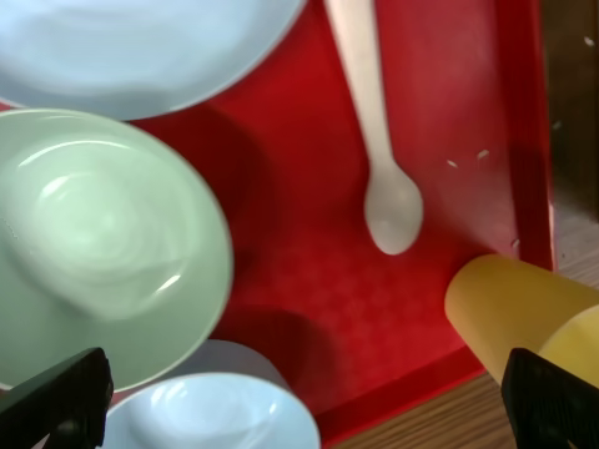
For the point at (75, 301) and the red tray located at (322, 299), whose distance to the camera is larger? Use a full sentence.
Seen from the camera, of the point at (75, 301) and the red tray located at (322, 299) the further one is the red tray located at (322, 299).
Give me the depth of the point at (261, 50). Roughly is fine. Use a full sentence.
The range from the camera to the point at (261, 50) is 0.17 meters.
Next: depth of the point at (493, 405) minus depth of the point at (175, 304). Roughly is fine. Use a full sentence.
Depth-wise, the point at (493, 405) exceeds the point at (175, 304) by 0.11 meters.
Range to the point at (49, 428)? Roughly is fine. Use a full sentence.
In this image, the depth of the point at (49, 428) is roughly 0.08 meters.
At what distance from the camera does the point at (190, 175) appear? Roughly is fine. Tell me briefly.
The point at (190, 175) is at a depth of 0.15 meters.
